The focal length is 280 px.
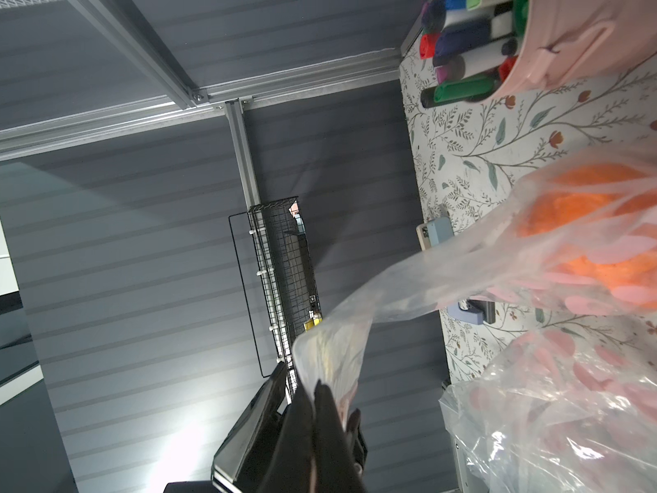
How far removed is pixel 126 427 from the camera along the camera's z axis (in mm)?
648

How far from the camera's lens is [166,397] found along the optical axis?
0.651 meters

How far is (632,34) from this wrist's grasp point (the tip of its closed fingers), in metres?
0.271

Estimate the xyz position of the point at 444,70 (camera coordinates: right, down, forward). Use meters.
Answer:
(0.085, -0.122, 0.207)

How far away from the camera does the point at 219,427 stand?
2.197 ft

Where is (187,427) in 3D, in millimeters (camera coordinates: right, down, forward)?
(-344, 410, 662)

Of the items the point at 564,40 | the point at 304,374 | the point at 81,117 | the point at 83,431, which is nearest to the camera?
the point at 304,374

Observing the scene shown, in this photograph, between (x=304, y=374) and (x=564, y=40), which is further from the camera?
(x=564, y=40)

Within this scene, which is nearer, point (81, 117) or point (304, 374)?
point (304, 374)

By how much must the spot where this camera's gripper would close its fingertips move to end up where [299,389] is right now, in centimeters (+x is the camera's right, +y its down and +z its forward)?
(-0.6, -0.4, -0.3)

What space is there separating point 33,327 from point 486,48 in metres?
0.943

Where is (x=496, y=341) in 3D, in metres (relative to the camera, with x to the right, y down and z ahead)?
(0.267, 0.140, 0.455)

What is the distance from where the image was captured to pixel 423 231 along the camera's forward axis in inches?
22.10

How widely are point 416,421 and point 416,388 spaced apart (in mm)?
84

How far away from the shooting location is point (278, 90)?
1.954 feet

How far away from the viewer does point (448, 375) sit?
72.0 centimetres

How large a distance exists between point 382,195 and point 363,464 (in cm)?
51.4

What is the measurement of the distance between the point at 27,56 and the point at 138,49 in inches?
6.55

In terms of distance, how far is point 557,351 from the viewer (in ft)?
0.881

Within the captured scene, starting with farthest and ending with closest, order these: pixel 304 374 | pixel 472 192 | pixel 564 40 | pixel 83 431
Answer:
1. pixel 83 431
2. pixel 472 192
3. pixel 564 40
4. pixel 304 374

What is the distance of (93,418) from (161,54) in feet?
2.501

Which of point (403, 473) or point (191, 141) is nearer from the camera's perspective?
point (191, 141)

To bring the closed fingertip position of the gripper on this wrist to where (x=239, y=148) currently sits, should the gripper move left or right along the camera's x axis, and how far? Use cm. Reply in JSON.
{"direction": "left", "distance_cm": 19.4}

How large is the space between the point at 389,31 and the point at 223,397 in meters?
0.834

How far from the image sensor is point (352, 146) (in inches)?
25.26

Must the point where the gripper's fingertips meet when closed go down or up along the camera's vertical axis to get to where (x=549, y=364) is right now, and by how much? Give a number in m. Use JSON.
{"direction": "down", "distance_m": 0.054}

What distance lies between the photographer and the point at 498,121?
35.4cm
